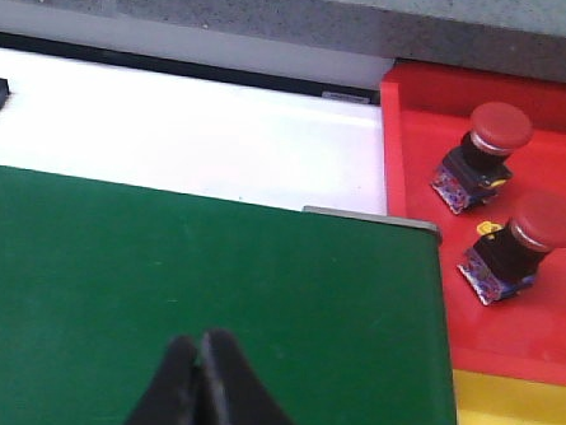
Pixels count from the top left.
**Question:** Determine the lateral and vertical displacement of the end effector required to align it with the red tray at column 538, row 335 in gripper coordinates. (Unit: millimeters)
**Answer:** 208 mm to the right, 138 mm down

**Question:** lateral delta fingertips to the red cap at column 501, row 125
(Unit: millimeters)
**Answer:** 186 mm to the right

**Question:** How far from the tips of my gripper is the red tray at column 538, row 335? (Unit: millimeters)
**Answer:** ~349 mm

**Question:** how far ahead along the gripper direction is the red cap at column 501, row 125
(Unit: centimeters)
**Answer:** ~28.9 cm

